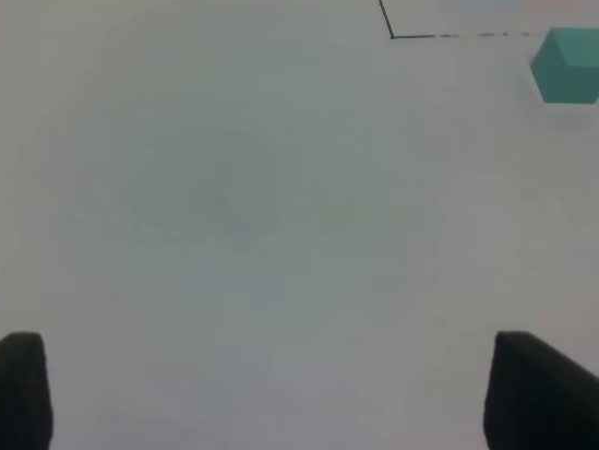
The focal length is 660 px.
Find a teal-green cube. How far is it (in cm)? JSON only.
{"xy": [566, 62], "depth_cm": 45.6}
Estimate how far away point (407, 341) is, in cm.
36.6
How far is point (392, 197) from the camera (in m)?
0.423
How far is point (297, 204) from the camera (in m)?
0.416
